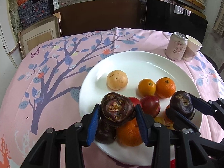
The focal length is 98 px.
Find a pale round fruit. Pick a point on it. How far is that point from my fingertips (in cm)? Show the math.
Where the fingertips would meet: pixel (117, 107), depth ~ 13.1 cm
Pale round fruit: pixel (117, 79), depth ~ 18.6 cm
Forward = object depth - fingertip depth = 18.6 - 13.1 = 5.5 cm
Right of the fingertips ~ 0.0 cm
Down from the fingertips ~ -4.0 cm
Total distance = sqrt(forward**2 + right**2 + down**2) = sqrt(5.5**2 + 0.0**2 + (-4.0)**2) = 6.8 cm
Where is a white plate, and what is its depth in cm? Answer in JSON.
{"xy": [144, 60], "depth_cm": 25.2}
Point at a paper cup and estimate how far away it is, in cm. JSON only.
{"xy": [192, 48], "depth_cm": 24.4}
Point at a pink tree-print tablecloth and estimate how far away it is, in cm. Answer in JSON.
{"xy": [47, 81], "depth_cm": 22.4}
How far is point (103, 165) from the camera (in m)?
0.116
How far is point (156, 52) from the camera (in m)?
0.315
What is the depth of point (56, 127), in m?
0.151
